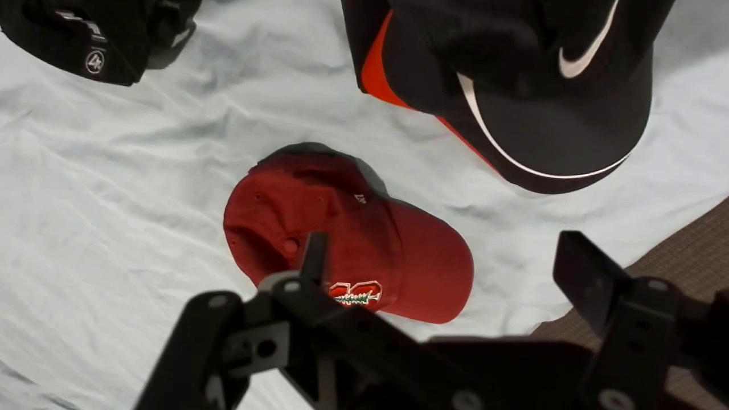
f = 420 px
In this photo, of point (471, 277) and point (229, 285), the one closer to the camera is point (471, 277).
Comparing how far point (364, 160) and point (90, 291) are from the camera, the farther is point (90, 291).
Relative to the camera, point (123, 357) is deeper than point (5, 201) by 125 mm.
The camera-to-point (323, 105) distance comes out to 382 mm.
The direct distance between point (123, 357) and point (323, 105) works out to 614 mm.
